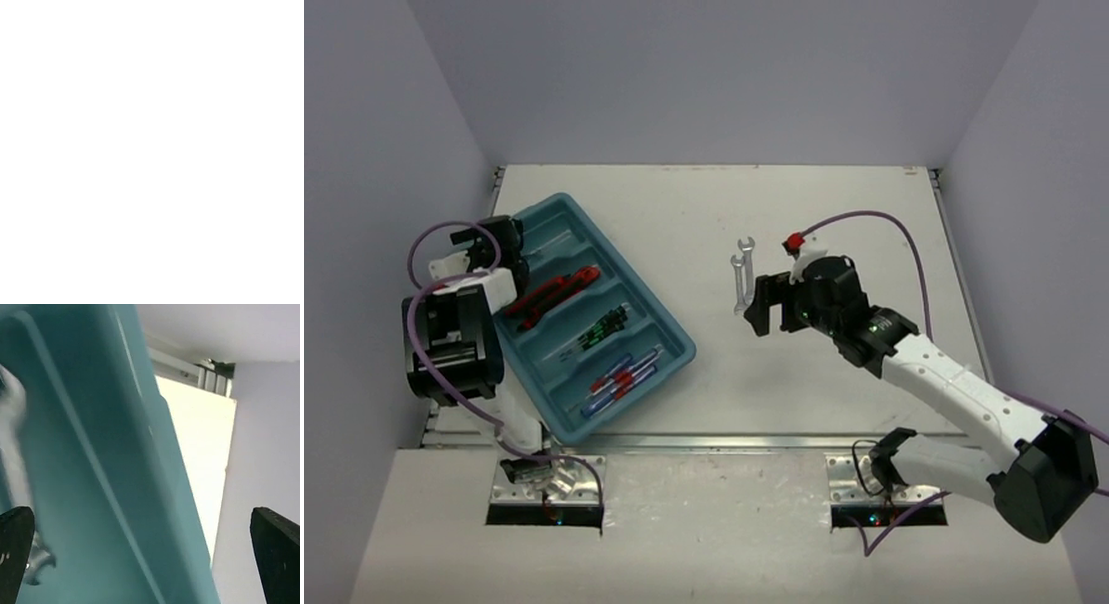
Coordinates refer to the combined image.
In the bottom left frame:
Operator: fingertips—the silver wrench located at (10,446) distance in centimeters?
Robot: approximately 9.3 cm
